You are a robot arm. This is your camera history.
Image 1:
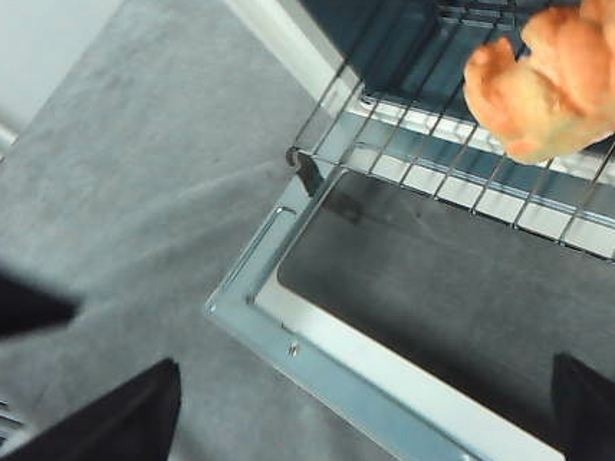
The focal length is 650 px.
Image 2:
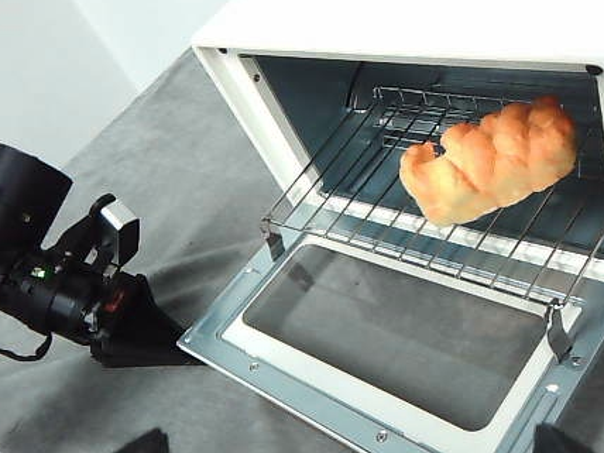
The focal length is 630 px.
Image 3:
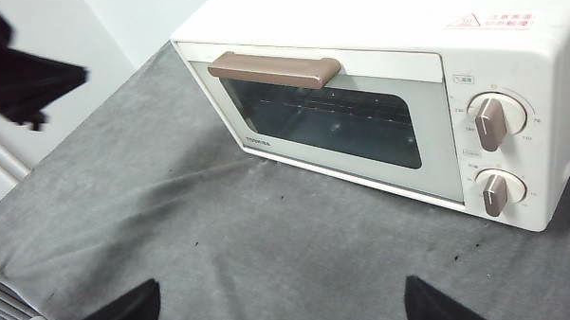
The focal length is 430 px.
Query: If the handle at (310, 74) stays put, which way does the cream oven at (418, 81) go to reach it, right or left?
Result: Left.
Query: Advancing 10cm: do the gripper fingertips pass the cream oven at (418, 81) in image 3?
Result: Nope.
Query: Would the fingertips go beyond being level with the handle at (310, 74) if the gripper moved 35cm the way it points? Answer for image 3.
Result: Yep.
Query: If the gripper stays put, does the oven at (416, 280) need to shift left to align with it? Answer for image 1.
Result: Yep.
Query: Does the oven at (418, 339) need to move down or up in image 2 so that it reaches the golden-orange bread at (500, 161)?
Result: Up.
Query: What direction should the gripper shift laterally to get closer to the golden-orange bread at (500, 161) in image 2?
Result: Right.
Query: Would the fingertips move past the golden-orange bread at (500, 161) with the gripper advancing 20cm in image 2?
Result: Nope.
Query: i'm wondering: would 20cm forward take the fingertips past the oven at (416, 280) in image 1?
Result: Nope.
